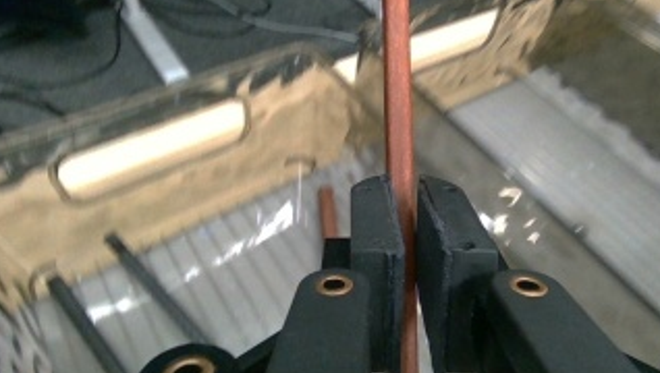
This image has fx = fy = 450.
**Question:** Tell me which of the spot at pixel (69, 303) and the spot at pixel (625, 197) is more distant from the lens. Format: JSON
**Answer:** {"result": "spot at pixel (625, 197)"}

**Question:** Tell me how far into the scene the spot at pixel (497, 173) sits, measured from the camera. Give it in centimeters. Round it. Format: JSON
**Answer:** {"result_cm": 17}

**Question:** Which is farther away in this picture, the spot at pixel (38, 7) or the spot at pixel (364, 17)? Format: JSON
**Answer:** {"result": "spot at pixel (364, 17)"}

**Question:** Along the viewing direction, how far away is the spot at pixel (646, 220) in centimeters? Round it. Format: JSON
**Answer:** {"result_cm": 25}

